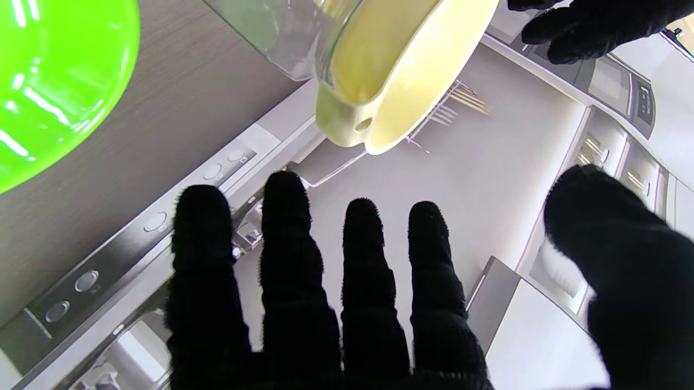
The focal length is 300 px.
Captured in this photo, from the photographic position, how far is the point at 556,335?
44.1 cm

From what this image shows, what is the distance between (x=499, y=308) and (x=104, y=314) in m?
0.534

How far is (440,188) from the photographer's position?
508 mm

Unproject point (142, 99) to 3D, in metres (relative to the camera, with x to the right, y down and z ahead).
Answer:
(-0.193, -0.085, 0.267)

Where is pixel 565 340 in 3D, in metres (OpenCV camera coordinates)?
(0.318, 0.223, 0.441)

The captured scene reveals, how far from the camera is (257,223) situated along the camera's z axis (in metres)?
0.445

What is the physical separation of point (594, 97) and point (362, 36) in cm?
77.1

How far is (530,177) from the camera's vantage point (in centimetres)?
54.9

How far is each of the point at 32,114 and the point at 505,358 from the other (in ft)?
1.777

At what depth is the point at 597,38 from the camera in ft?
0.571

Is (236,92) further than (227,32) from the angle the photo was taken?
Yes

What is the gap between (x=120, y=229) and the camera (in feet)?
1.310

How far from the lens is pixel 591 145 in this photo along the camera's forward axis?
61.3 cm

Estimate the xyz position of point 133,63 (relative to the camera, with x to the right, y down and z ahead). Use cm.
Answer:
(-12.1, -7.1, 16.1)

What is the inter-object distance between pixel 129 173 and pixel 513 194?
573mm

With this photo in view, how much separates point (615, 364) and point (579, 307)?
54.3 cm

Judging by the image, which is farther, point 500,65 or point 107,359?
point 500,65

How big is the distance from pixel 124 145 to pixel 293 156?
0.760 ft

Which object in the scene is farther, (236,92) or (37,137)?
(236,92)

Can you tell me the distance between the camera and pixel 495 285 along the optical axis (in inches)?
17.98

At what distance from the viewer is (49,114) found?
14.9cm

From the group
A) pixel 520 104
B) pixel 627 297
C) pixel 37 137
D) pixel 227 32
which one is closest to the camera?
pixel 627 297

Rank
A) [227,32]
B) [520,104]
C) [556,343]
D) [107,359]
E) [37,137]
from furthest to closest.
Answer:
[520,104] > [556,343] > [107,359] > [227,32] > [37,137]
